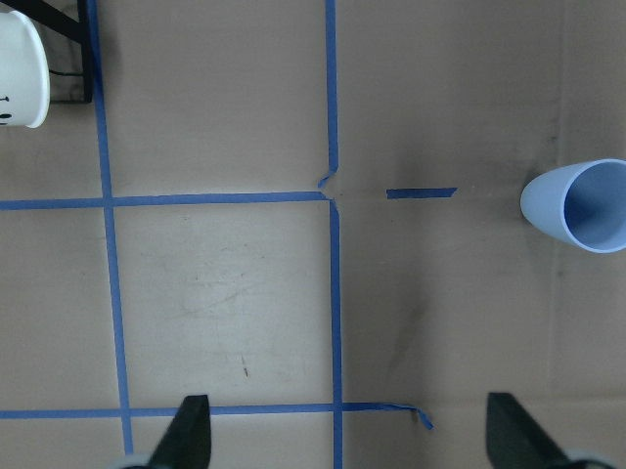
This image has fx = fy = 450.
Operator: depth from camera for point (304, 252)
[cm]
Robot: Looks like 48.8 cm.
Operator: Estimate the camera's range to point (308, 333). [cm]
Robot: Estimated at 50.0 cm.
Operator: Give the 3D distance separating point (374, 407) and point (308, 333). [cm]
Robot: ~11.5 cm
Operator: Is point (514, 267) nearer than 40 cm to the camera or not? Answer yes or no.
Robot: No.
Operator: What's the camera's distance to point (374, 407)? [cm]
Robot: 51.2 cm from the camera.
